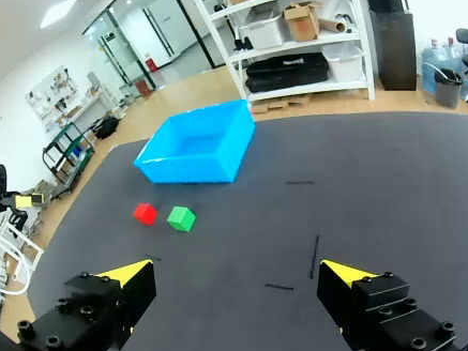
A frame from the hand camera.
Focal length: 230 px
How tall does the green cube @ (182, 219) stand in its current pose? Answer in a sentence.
As it sits, the green cube @ (182, 219) is 0.027 meters tall.

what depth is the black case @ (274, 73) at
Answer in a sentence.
The image puts the black case @ (274, 73) at a depth of 1.724 meters.

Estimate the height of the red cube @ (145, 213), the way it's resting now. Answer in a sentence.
In this pose, the height of the red cube @ (145, 213) is 0.028 meters.

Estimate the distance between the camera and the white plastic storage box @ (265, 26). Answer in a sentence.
The estimated depth of the white plastic storage box @ (265, 26) from the camera is 1.308 meters.

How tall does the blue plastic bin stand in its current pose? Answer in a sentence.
The blue plastic bin stands 0.074 meters high.

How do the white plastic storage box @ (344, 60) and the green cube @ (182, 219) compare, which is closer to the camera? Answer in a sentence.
Comparing how far the white plastic storage box @ (344, 60) and the green cube @ (182, 219) are from the camera, the nearer is the green cube.

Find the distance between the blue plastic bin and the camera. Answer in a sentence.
The depth of the blue plastic bin is 0.523 meters.

